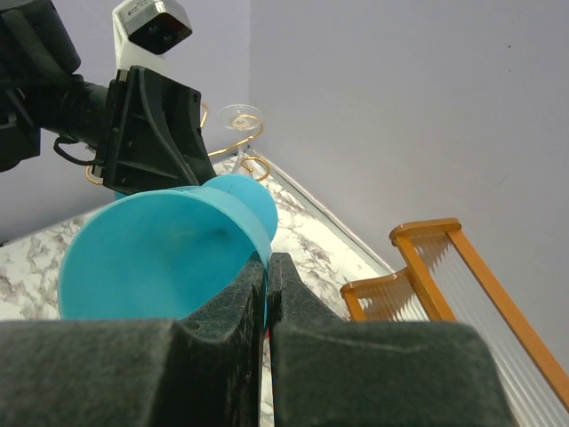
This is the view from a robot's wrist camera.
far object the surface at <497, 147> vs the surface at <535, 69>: The surface at <497, 147>.
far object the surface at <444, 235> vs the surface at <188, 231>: The surface at <444, 235>.
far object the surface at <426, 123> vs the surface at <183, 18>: The surface at <426, 123>.
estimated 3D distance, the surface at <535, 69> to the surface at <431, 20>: 0.167 m.
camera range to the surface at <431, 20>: 0.525 m.
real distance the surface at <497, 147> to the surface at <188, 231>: 0.524 m.
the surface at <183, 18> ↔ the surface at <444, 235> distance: 0.418 m.
